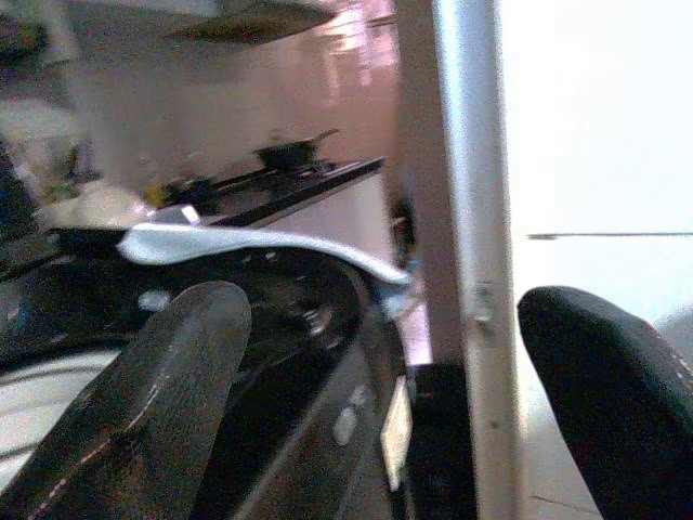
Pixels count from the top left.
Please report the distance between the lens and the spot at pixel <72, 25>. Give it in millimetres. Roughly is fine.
Maybe 1069 mm.
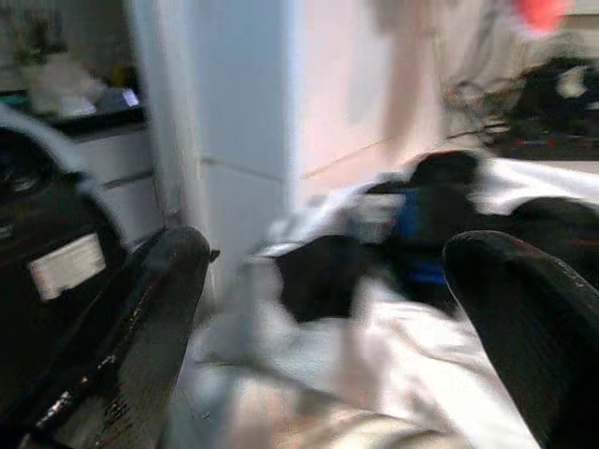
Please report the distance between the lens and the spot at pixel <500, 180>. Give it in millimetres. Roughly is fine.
Maybe 255 mm.
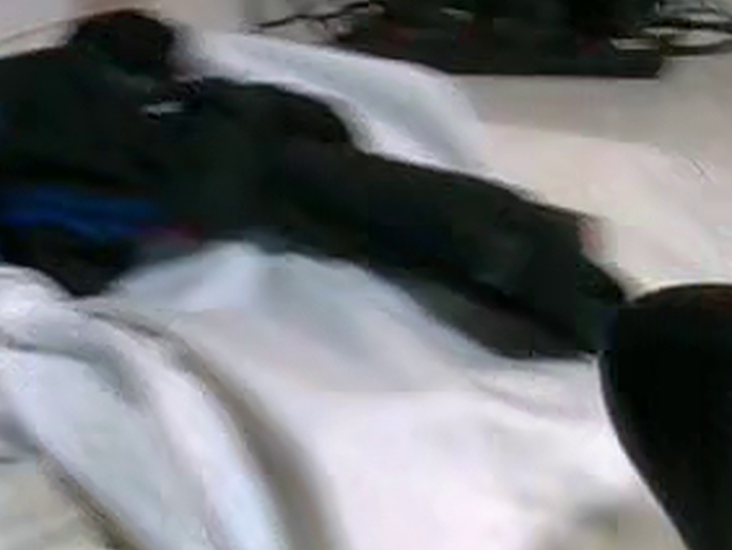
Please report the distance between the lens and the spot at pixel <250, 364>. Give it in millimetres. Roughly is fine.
Maybe 262 mm.
